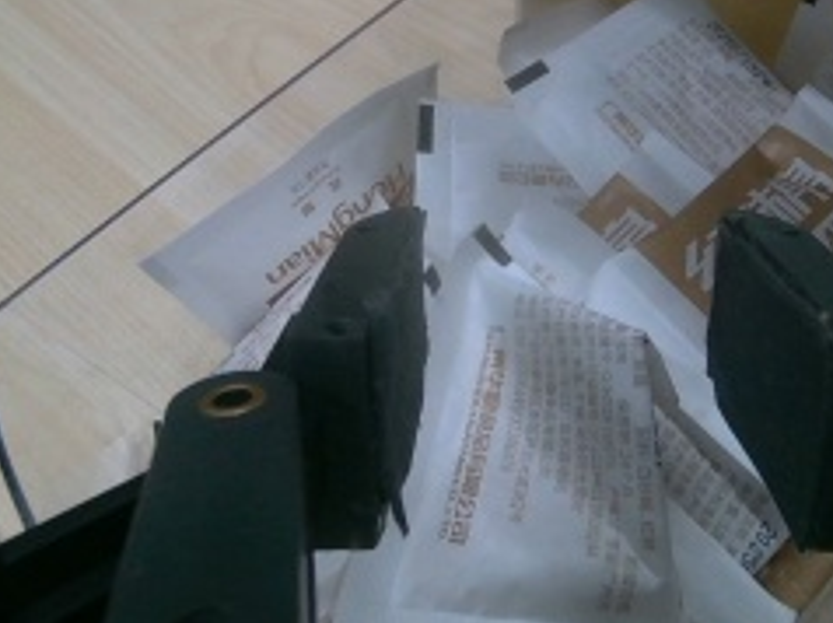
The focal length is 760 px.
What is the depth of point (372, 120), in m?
0.15
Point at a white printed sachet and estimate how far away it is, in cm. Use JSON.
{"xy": [656, 71], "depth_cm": 15.7}
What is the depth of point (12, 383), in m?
0.18
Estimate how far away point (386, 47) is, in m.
0.16
